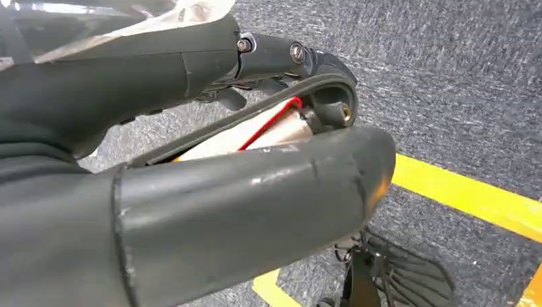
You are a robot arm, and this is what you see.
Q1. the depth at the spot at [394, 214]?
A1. 52.7 cm from the camera.

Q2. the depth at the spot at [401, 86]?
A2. 52.6 cm from the camera.

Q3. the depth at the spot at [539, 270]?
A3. 39.9 cm from the camera.

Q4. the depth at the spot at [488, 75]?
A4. 44.3 cm from the camera.

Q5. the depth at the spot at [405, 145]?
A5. 51.8 cm from the camera.

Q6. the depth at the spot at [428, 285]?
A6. 47.6 cm from the camera.

